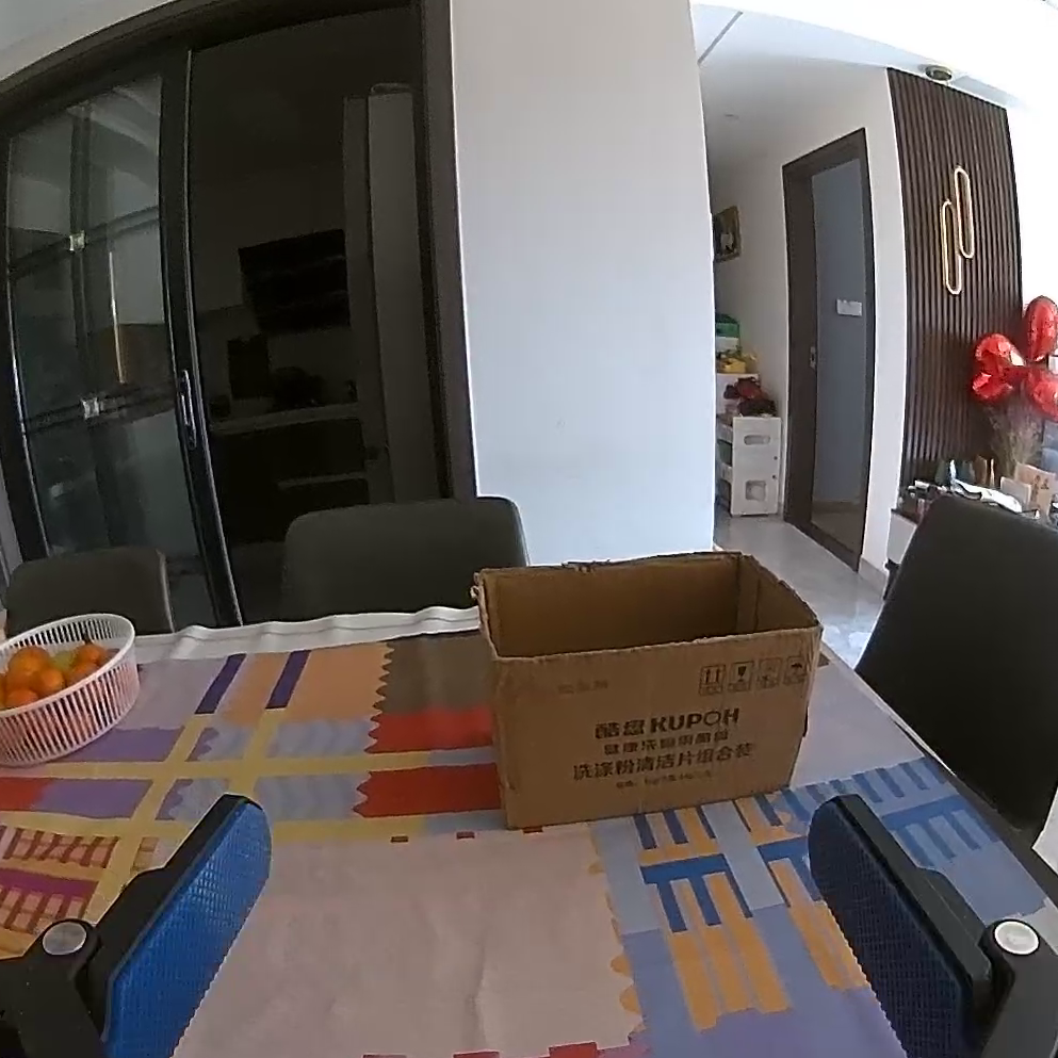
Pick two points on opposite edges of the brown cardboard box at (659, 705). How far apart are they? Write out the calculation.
Actual size ≈ 20.4 cm
Opposite edges: (642, 559), (672, 807)
Apparent size = √((672 - 642)² + (807 - 559)²) = 250 px
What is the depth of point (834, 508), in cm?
354.1
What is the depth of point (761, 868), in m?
0.415
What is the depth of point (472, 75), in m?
1.143
